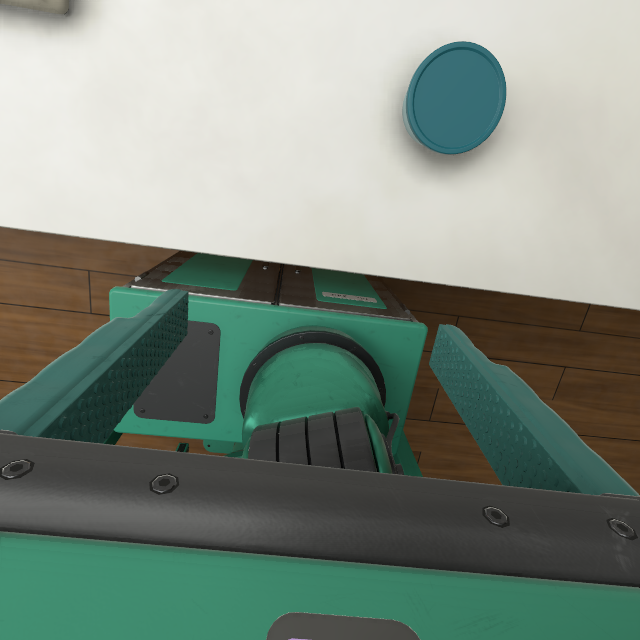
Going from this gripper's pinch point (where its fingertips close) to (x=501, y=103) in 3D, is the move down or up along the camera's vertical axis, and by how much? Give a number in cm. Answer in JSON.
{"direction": "up", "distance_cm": 23.2}

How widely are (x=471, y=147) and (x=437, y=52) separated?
9.9 cm

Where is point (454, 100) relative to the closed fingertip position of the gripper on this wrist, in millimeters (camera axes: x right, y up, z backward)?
(144, 234, -208)

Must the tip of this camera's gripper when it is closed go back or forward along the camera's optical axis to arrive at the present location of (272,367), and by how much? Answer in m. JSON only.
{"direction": "forward", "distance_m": 0.232}

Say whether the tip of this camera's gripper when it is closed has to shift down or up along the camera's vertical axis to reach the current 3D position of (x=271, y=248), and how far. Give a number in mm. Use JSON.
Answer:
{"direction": "up", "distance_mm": 99}

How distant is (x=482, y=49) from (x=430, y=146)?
100 mm

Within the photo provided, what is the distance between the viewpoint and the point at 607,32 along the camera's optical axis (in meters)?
0.458

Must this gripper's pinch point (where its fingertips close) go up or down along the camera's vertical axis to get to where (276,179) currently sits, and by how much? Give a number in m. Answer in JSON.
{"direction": "up", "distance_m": 0.179}

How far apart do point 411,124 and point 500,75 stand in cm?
10.0

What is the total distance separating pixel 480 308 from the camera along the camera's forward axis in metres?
1.347

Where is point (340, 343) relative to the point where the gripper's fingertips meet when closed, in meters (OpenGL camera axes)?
(0.028, -0.023, -0.261)

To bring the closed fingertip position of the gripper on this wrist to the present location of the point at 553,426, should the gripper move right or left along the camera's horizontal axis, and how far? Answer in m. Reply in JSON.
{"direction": "right", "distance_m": 0.076}

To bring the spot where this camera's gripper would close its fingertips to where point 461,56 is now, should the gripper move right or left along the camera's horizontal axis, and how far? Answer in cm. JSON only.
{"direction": "right", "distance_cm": 14.6}

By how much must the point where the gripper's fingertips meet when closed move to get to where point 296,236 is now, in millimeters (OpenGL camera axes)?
(-27, 113, -311)

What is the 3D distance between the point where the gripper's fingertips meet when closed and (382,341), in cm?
32.1

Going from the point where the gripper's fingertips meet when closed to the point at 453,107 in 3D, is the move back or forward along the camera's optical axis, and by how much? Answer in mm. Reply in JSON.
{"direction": "forward", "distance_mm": 210}

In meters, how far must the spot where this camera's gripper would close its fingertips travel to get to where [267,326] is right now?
0.300

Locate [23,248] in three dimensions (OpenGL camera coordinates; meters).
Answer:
(-0.892, 0.215, -1.199)

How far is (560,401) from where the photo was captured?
149.5 centimetres

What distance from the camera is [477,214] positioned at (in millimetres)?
522
